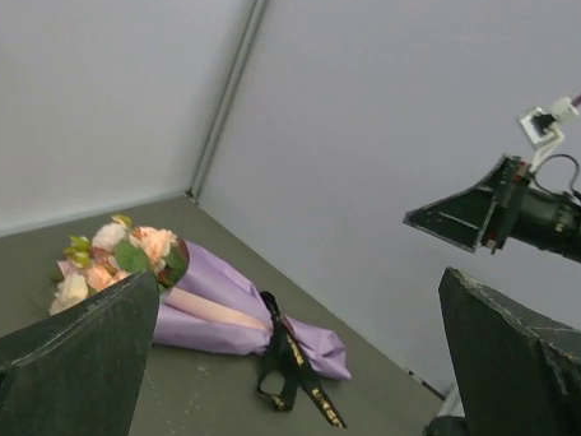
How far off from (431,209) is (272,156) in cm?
62.9

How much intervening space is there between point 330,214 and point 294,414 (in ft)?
1.416

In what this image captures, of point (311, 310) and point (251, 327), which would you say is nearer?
point (251, 327)

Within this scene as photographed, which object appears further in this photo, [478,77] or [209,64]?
[209,64]

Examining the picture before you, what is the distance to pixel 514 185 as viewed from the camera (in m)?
0.468

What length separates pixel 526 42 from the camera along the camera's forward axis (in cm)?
77.4

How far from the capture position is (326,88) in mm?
989

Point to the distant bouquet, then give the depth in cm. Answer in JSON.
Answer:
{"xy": [213, 300], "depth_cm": 76.2}

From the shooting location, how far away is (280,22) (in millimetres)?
1018

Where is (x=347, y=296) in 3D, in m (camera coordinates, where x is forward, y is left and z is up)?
(1.056, -0.120, -0.166)

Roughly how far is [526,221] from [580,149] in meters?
0.360

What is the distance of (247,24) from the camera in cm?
105.0

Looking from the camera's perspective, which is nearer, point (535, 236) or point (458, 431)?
point (535, 236)

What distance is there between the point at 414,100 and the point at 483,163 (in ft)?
0.546

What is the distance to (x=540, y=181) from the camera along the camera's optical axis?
0.801m

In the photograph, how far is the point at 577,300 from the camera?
808 millimetres

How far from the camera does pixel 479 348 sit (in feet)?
0.376

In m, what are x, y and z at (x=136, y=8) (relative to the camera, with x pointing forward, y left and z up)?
(0.829, 0.257, 0.351)
